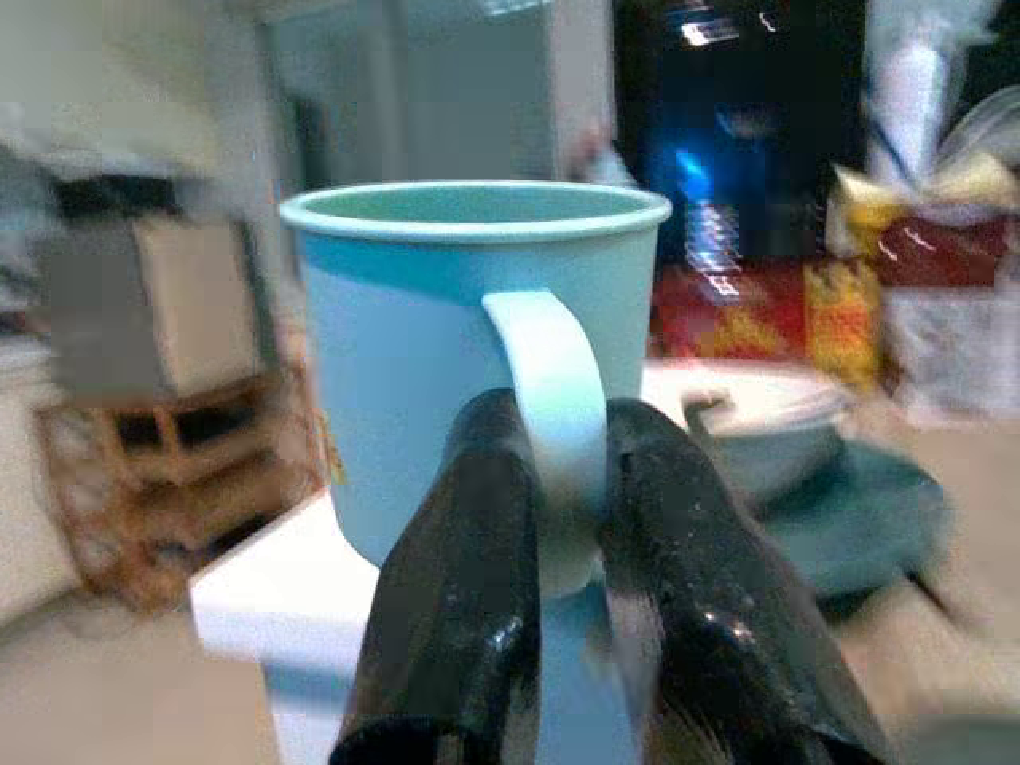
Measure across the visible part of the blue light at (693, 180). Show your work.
Physical size ≈ 5.7 cm
Endpoints: (691, 153), (696, 199)
Apparent size = √((696 − 691)² + (199 − 153)²) = 46 px
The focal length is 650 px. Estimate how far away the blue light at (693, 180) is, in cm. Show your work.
Depth = focal length × physical size ÷ apparent size = 650 × 5.7 ÷ 46 = 80.5 cm
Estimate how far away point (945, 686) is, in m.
0.21
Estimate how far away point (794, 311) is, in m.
0.56
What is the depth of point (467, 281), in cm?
10.6
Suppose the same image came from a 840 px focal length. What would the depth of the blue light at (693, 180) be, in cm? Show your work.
Depth = focal length × physical size ÷ apparent size = 840 × 5.7 ÷ 46 = 104.1 cm
